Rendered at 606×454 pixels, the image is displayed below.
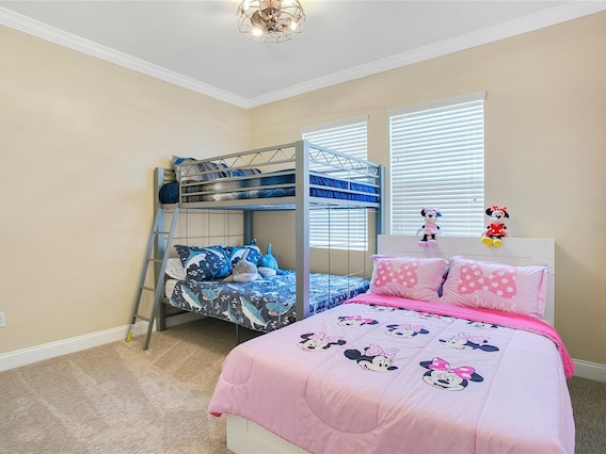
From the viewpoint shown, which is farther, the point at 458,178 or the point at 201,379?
the point at 458,178

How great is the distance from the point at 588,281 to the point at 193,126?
384 centimetres

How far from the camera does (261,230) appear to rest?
4.35 m

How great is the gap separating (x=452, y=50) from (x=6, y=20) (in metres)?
3.55

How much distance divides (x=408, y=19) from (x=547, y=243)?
196cm

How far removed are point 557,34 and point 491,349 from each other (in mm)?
2404

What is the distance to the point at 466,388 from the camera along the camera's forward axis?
1.30m

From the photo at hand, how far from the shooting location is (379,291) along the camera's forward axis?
107 inches

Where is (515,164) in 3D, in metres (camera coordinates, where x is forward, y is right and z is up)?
(2.73, 1.67, 0.49)

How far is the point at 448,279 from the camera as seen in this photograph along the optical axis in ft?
8.33

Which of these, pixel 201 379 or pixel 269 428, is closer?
pixel 269 428

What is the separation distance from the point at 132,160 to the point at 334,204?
81.6 inches

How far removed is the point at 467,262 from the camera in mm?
2512

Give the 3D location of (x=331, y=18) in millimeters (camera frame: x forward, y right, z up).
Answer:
(2581, 211, 1585)

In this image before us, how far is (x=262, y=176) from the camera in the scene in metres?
2.61

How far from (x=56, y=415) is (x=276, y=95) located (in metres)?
3.64

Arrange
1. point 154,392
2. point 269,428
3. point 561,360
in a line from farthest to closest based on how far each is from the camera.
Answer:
point 154,392 → point 561,360 → point 269,428

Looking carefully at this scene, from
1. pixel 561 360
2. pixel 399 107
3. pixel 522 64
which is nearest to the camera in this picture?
pixel 561 360

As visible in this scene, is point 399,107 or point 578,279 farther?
point 399,107

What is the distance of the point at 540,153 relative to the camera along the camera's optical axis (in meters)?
2.64

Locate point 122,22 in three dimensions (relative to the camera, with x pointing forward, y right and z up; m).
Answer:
(2.59, -1.42, 1.60)

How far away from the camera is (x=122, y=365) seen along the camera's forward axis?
2625mm

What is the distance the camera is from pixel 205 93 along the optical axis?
388 cm
